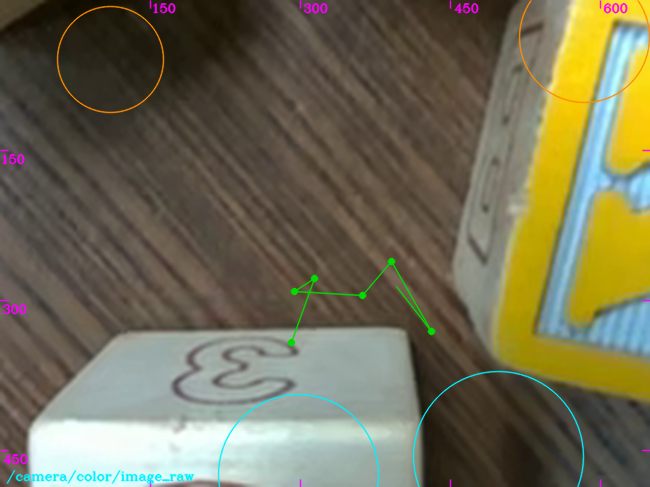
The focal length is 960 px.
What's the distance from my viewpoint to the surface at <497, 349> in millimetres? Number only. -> 69
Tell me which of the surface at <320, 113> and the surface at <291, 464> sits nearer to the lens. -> surface at <291, 464>
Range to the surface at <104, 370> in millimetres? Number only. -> 89
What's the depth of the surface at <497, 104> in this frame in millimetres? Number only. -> 87
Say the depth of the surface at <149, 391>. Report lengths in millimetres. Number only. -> 84
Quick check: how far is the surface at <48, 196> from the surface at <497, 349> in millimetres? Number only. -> 53
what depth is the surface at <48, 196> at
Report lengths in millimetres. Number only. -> 99
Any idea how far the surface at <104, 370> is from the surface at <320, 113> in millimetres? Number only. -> 33
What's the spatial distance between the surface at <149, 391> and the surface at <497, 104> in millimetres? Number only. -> 40
